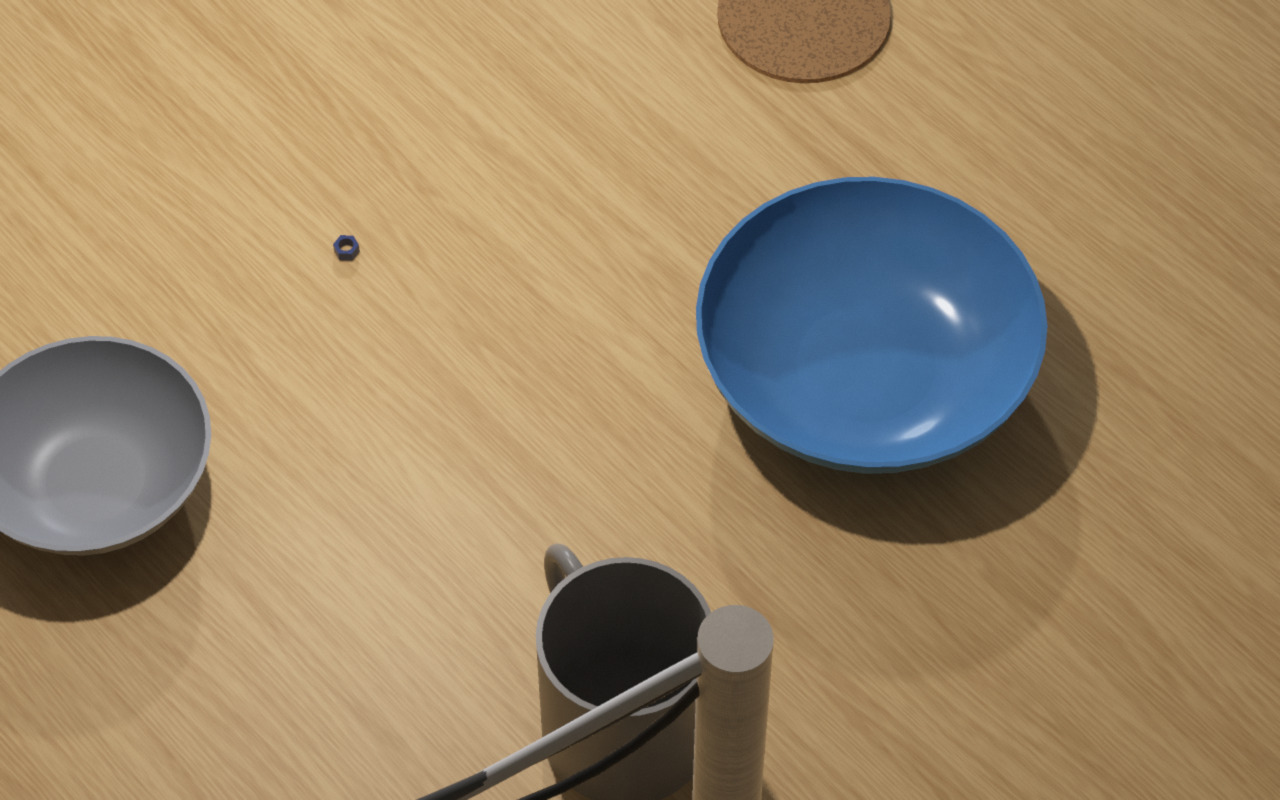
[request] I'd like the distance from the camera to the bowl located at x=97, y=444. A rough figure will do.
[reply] 1.6 m.
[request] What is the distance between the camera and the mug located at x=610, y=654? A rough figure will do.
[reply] 1.6 m.
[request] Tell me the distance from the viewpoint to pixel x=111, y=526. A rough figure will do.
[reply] 1.6 m.
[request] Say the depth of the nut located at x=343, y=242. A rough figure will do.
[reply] 1.7 m.
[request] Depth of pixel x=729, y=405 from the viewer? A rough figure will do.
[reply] 1.6 m.
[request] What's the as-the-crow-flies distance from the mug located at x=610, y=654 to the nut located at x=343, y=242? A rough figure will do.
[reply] 0.3 m.
